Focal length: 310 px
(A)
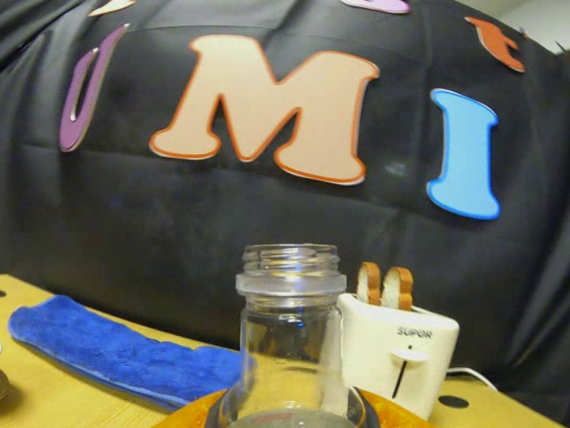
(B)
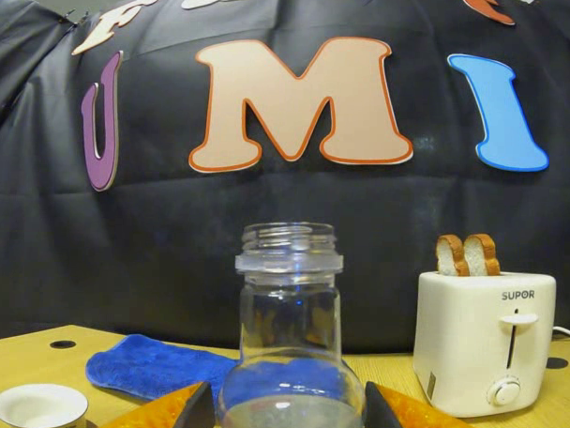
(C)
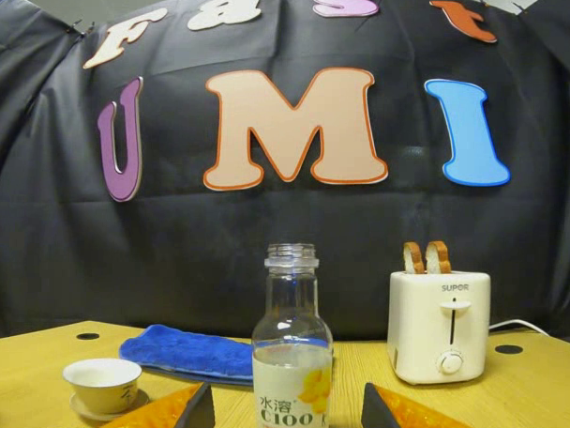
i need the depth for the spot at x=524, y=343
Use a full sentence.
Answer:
From where the picture was taken, the spot at x=524, y=343 is about 0.424 m away.
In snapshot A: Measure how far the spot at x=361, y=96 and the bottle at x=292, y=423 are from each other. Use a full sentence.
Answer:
The actual distance between the spot at x=361, y=96 and the bottle at x=292, y=423 is close to 0.596 m.
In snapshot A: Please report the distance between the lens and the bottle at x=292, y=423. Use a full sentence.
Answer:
The bottle at x=292, y=423 lies at roughly 0.084 m from the camera.
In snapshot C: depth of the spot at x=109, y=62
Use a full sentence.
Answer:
In camera coordinates, the spot at x=109, y=62 has a depth of 0.758 m.
